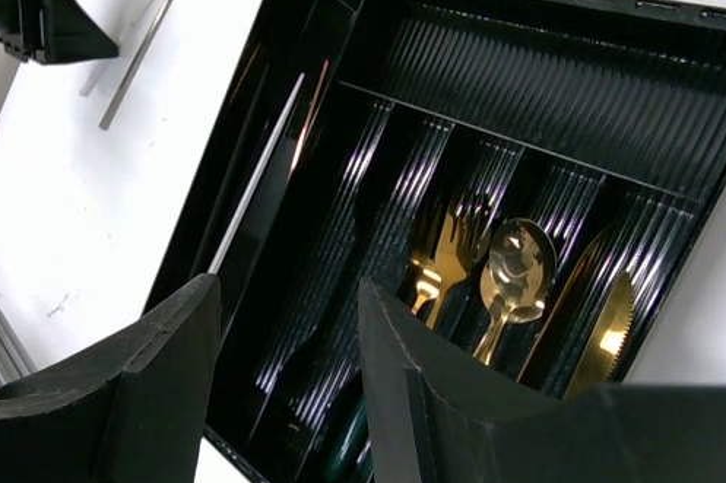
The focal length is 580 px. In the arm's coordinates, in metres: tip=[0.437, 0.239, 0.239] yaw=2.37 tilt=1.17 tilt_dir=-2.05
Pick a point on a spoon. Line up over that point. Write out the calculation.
Spoon: pixel (519, 270)
Where the gripper would land: (506, 312)
Error right in the image ≈ 0.012 m
Error up in the image ≈ 0.020 m
Image right, in the arm's axes = (cos(yaw), sin(yaw)) = (cos(2.37), sin(2.37)) = (-0.717, 0.697)
Image up, in the arm's axes = (-sin(yaw), cos(yaw)) = (-0.697, -0.717)
Move = error right × image right + error up × image up = 0.012 × (-0.717, 0.697) + 0.020 × (-0.697, -0.717) = (-0.023, -0.006) m
Goal = tip + move = (0.437, 0.239) + (-0.023, -0.006) = (0.414, 0.233) m
Length of the move = √((-0.023)² + (-0.006)²) = 0.024 m
Already lined up (within 0.02 m)? 0.024 ≥ 0.02, so no
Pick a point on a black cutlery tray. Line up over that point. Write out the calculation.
Black cutlery tray: pixel (593, 113)
Where the gripper would land: (506, 312)
Error right in the image ≈ 0.050 m
Error up in the image ≈ 0.107 m
Image right, in the arm's axes = (cos(yaw), sin(yaw)) = (cos(2.37), sin(2.37)) = (-0.717, 0.697)
Image up, in the arm's axes = (-sin(yaw), cos(yaw)) = (-0.697, -0.717)
Move = error right × image right + error up × image up = 0.050 × (-0.717, 0.697) + 0.107 × (-0.697, -0.717) = (-0.110, -0.042) m
Goal = tip + move = (0.437, 0.239) + (-0.110, -0.042) = (0.327, 0.197) m
Length of the move = √((-0.110)² + (-0.042)²) = 0.118 m
Already lined up (within 0.02 m)? 0.118 ≥ 0.02, so no
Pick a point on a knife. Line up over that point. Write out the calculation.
Knife: pixel (596, 365)
Where the gripper would land: (506, 312)
Error right in the image ≈ 0.041 m
Error up in the image ≈ -0.026 m
Image right, in the arm's axes = (cos(yaw), sin(yaw)) = (cos(2.37), sin(2.37)) = (-0.717, 0.697)
Image up, in the arm's axes = (-sin(yaw), cos(yaw)) = (-0.697, -0.717)
Move = error right × image right + error up × image up = 0.041 × (-0.717, 0.697) + (-0.026) × (-0.697, -0.717) = (-0.011, 0.047) m
Goal = tip + move = (0.437, 0.239) + (-0.011, 0.047) = (0.426, 0.286) m
Length of the move = √((-0.011)² + 0.047²) = 0.048 m
Already lined up (within 0.02 m)? 0.048 ≥ 0.02, so no
